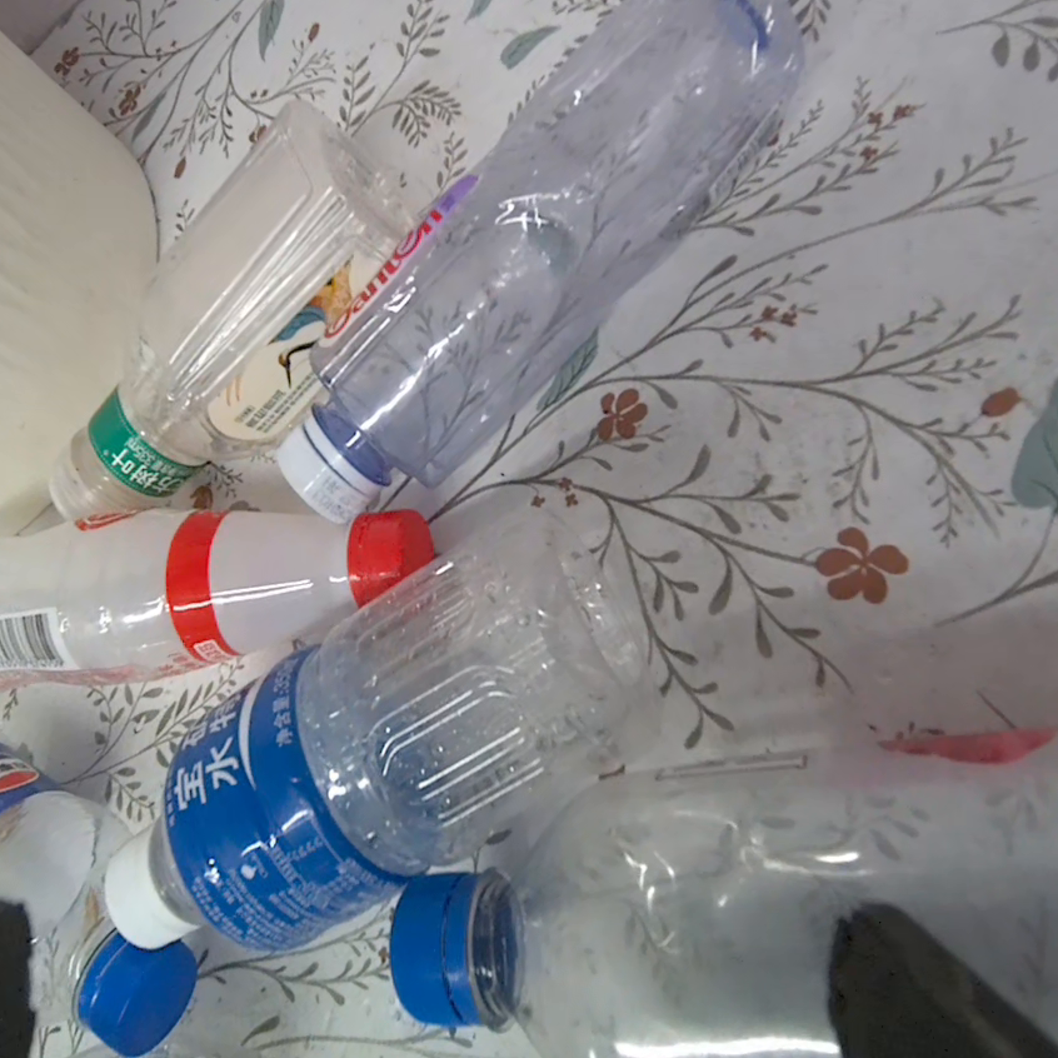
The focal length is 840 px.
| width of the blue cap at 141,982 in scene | 3 cm |
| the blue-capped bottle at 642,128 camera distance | 22 cm |
